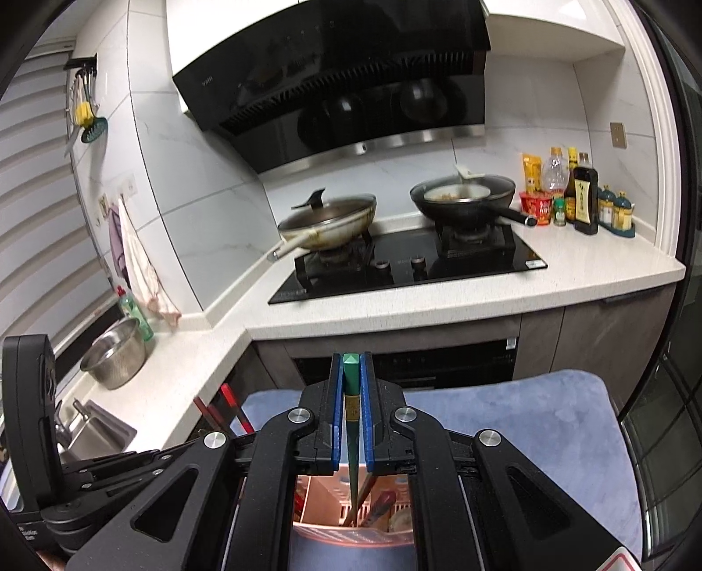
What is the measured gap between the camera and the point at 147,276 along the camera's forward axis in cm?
62.9

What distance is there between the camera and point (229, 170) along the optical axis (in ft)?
2.79

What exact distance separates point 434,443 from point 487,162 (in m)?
1.08

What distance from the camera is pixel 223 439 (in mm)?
63

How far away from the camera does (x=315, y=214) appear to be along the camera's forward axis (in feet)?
2.55

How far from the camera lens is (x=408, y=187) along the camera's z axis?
98.2cm

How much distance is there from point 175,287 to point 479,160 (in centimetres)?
112.9

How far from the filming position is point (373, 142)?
2.808ft

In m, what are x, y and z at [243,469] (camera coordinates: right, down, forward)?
(-0.031, 0.050, 0.062)

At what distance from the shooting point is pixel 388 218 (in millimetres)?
1050

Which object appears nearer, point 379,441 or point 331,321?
point 379,441

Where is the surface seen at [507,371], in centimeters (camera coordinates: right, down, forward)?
(40.8, 20.0, 61.6)

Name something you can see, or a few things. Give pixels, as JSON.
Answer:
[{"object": "pink holder", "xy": [351, 533]}]

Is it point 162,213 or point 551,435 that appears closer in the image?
point 551,435

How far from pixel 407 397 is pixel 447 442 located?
40.2cm

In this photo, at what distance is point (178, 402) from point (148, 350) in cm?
39.6

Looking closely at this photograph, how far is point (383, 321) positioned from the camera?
58.5 centimetres

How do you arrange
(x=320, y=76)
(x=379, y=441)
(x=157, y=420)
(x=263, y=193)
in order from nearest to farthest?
(x=379, y=441) < (x=157, y=420) < (x=320, y=76) < (x=263, y=193)
